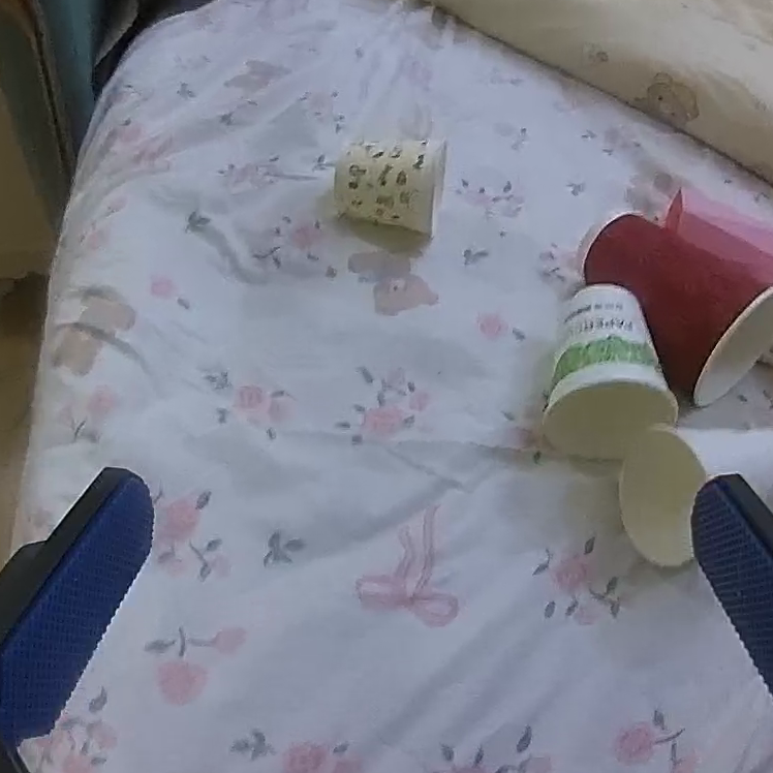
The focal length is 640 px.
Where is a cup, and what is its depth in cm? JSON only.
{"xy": [609, 389], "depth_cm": 31.5}
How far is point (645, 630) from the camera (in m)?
0.270
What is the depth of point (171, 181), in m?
0.442
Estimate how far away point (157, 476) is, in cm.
29.4
